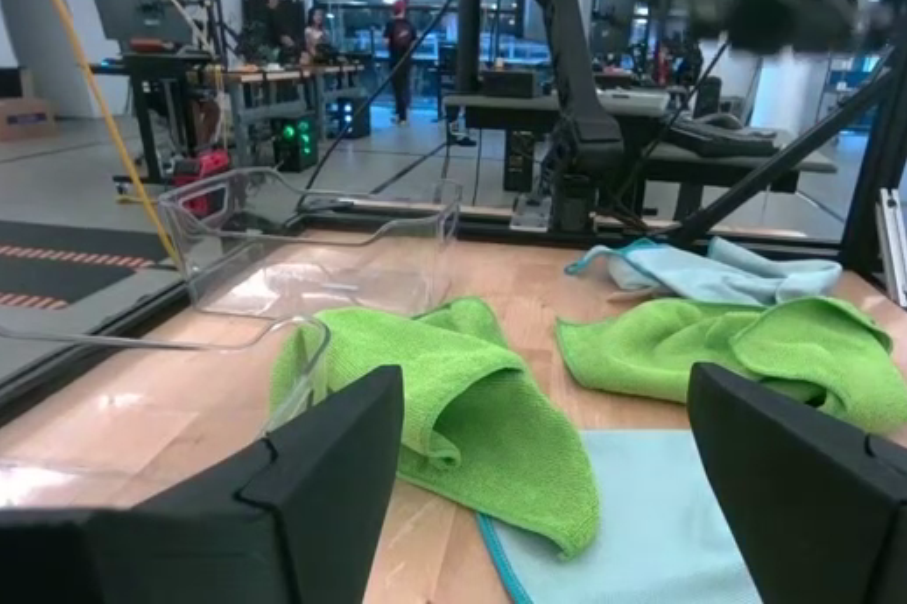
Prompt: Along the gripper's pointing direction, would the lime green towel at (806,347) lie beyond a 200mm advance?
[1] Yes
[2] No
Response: 1

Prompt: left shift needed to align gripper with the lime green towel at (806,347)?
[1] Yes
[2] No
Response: 2

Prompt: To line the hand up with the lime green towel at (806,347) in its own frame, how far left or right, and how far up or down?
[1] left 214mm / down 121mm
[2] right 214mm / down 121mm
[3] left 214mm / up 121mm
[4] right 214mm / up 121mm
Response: 2

